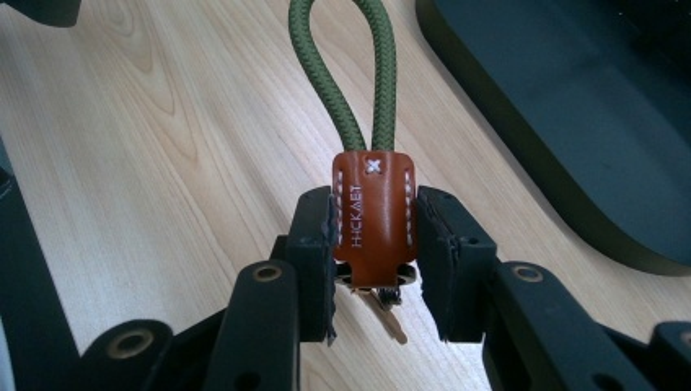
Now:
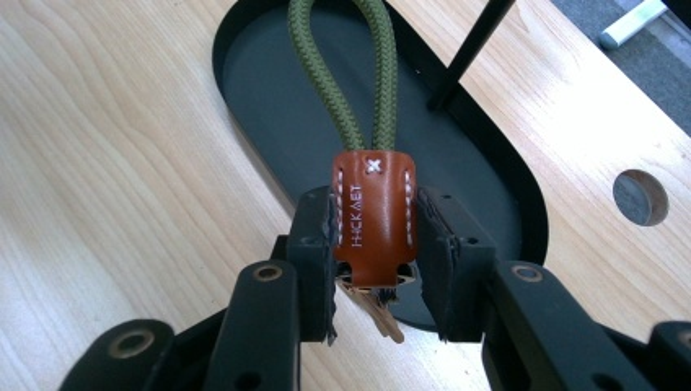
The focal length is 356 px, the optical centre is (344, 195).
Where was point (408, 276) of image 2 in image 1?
on the gripper
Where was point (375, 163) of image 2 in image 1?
moved
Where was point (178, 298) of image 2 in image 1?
hidden
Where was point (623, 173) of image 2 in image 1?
out of view
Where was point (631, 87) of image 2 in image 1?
out of view
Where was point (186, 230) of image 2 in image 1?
hidden
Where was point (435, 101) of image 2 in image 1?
[648, 40]
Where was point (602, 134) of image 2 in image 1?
out of view
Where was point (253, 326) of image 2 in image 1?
on the gripper
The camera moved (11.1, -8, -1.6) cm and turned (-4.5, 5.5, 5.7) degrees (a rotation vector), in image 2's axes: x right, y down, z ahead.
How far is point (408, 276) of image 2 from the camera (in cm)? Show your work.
In image 1: it moves with the camera, so can't triangulate
Depth by eye ≈ 8.6 cm
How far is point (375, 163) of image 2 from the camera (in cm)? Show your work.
In image 1: it moved, so can't triangulate
Depth by eye ≈ 8.7 cm
